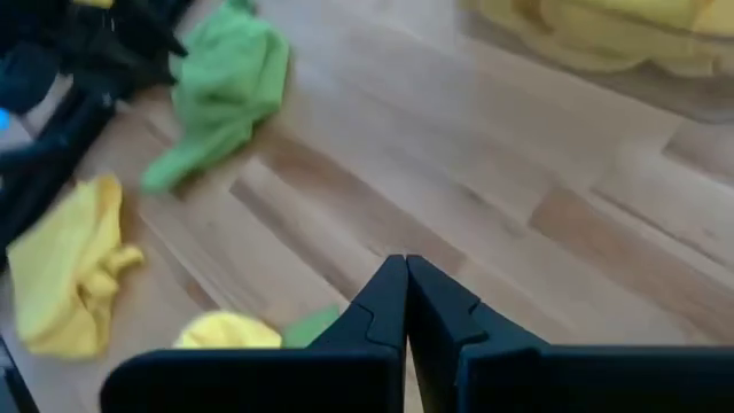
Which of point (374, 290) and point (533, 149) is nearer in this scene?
point (374, 290)

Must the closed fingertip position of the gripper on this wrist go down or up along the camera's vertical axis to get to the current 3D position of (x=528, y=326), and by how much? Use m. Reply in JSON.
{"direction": "down", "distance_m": 0.065}

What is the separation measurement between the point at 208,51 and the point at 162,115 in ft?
0.392

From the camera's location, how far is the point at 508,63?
1.016 feet

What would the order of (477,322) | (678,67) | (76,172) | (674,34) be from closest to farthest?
(477,322), (674,34), (678,67), (76,172)

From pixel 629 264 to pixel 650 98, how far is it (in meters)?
0.123

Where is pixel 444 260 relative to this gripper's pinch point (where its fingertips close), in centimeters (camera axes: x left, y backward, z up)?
(-4.5, -18.4, -2.3)

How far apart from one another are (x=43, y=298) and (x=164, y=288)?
0.124 m

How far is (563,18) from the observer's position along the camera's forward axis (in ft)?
0.784

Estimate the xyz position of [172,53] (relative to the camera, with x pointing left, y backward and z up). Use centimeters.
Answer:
(18.0, -33.1, 13.9)

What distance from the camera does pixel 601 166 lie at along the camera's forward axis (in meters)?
0.270

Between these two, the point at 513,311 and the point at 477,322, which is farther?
the point at 513,311

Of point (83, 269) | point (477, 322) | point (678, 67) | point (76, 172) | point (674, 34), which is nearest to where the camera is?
point (477, 322)

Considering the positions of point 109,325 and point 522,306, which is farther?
point 109,325

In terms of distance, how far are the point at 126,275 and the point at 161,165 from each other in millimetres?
128

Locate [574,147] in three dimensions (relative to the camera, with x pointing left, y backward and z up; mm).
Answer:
(-151, -279, 46)

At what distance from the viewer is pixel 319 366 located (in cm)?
3.5

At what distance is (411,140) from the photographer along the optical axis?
325mm

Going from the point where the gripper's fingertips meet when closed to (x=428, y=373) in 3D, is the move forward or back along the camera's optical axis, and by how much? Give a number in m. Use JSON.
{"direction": "back", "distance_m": 0.030}

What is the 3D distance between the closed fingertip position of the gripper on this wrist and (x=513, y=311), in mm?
193

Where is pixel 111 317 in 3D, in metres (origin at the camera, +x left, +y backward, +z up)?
(0.281, -0.397, -0.117)

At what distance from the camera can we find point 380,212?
32.0cm

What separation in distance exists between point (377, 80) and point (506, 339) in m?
0.321

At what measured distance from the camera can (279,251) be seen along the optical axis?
0.345 m

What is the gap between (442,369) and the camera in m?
0.070

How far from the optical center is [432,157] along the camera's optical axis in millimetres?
315

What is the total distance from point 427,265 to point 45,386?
519mm
